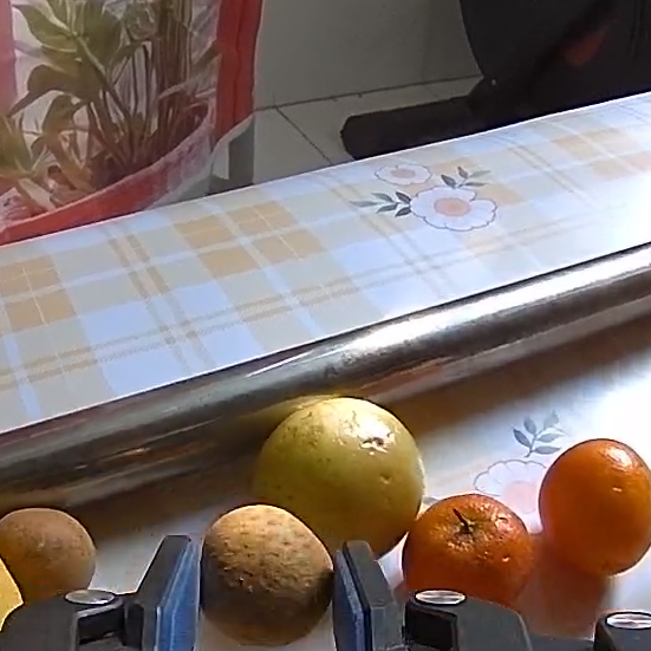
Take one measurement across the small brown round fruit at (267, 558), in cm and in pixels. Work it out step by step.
Real span ~ 2.5 cm
Endpoints: (267, 506), (267, 646)
Span in pixels = 646 - 506 = 140 px
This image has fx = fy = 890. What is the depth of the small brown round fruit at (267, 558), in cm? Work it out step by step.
Depth = focal length * real span / span in pixels = 890 * 2.5 / 140 = 15.9 cm
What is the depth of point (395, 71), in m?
1.478
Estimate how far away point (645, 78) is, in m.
1.060
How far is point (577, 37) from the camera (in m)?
1.134
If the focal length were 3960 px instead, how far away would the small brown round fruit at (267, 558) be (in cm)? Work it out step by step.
Depth = focal length * real span / span in pixels = 3960 * 2.5 / 140 = 70.7 cm
